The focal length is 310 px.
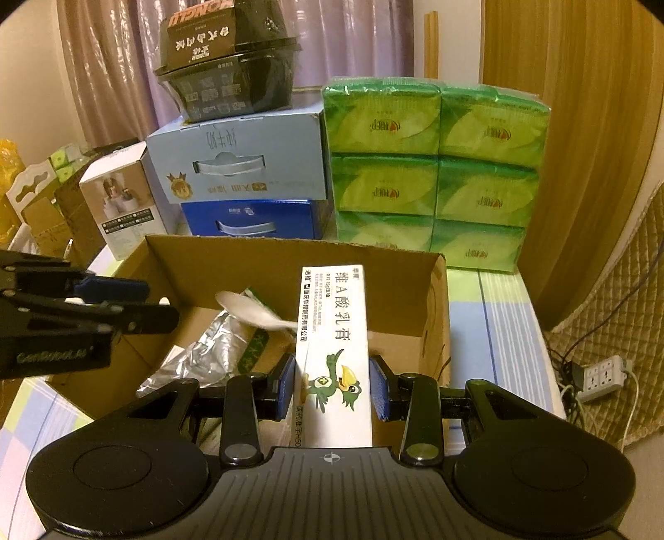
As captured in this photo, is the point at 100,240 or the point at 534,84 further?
the point at 100,240

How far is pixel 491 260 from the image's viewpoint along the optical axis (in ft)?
1.31

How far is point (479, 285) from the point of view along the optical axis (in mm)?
406

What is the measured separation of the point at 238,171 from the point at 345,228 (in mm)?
169

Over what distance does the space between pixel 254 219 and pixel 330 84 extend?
233 millimetres

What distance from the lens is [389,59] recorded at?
1.00m

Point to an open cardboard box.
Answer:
(249, 258)

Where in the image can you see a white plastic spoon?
(249, 310)

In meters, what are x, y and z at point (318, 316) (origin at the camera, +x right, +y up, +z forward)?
(-0.007, -0.015, 0.159)

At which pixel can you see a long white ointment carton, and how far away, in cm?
(334, 357), 14.4 cm

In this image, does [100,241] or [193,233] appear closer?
[193,233]

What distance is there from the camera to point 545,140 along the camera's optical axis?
266 millimetres

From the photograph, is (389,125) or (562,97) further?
(562,97)

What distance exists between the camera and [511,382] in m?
0.30

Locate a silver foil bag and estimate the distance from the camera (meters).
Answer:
(208,353), 0.294 meters

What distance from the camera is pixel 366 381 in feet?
0.44

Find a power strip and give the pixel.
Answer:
(602,376)

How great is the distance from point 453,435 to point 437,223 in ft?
0.84

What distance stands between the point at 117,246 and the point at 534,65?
84.0cm

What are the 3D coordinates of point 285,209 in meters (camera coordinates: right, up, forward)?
(-0.066, 0.111, 0.432)

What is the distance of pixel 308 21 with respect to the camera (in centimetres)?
92.0

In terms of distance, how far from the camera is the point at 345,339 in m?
0.15
